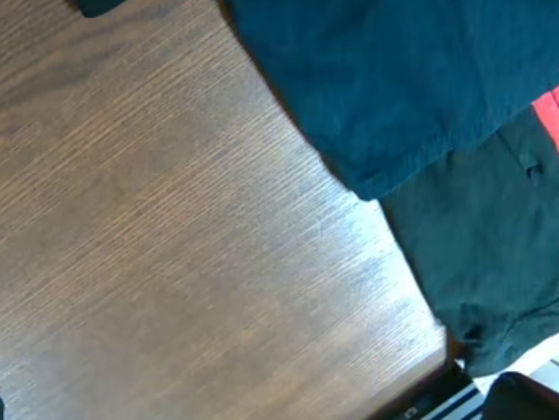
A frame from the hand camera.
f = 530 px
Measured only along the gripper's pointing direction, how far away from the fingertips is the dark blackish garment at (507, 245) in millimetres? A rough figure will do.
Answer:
228 mm
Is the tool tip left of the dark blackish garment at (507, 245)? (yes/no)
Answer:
yes
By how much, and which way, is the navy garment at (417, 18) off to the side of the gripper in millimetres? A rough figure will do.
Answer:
right: 87 mm
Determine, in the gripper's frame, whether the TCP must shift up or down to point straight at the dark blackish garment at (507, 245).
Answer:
down
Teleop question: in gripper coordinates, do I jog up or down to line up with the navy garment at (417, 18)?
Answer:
up
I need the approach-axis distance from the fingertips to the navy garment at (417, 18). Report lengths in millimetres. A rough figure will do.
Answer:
203 mm
